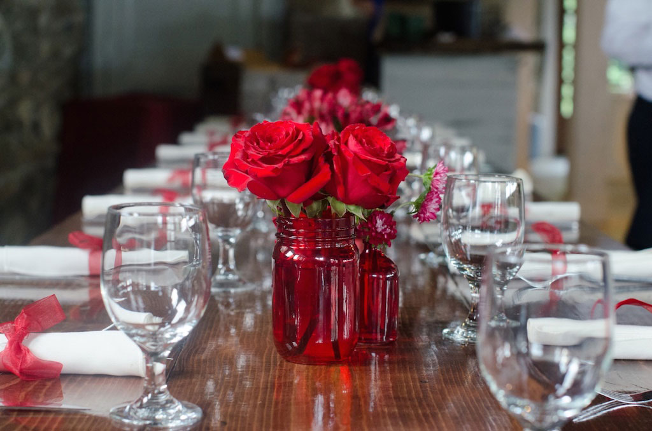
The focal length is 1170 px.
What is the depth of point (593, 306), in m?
0.83
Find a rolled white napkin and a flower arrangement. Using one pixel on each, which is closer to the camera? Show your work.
Rolled white napkin: at (106, 201), depth: about 164.1 cm
Flower arrangement: at (330, 174), depth: about 97.8 cm
Depths: 97.8 < 164.1
Answer: flower arrangement
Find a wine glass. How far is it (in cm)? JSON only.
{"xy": [478, 231], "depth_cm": 109.7}
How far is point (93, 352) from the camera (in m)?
0.99
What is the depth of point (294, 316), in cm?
102.0
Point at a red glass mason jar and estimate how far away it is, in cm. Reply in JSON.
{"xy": [315, 289], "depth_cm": 101.8}
